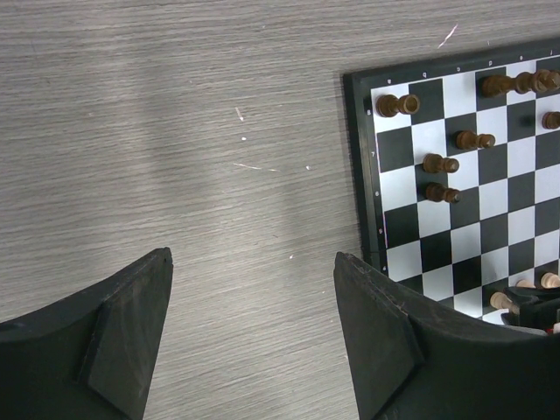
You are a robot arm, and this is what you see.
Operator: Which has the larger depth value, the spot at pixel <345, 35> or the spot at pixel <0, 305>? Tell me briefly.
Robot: Looks like the spot at pixel <345, 35>.
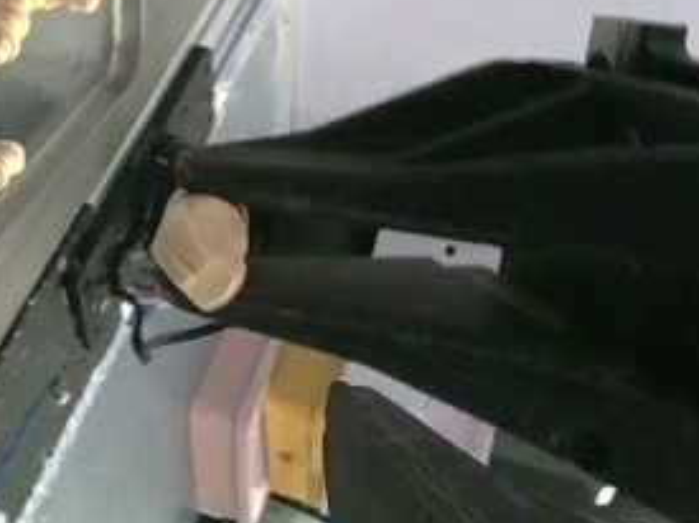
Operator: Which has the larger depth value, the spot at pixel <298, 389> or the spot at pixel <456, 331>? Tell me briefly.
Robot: Looks like the spot at pixel <298, 389>.
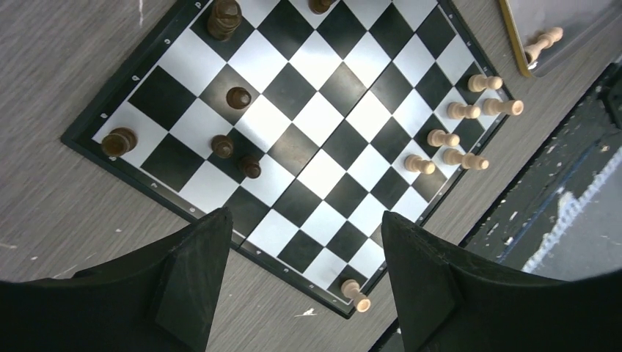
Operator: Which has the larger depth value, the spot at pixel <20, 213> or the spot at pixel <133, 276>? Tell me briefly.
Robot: Looks like the spot at pixel <20, 213>.
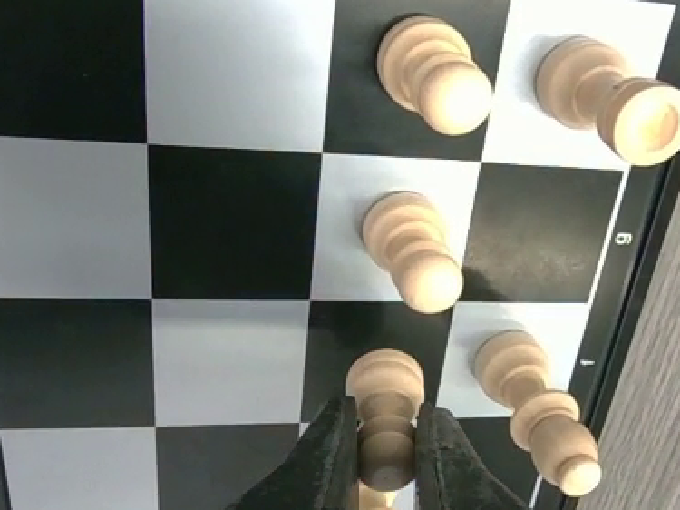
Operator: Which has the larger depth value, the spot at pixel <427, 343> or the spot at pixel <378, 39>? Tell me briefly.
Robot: Looks like the spot at pixel <427, 343>.
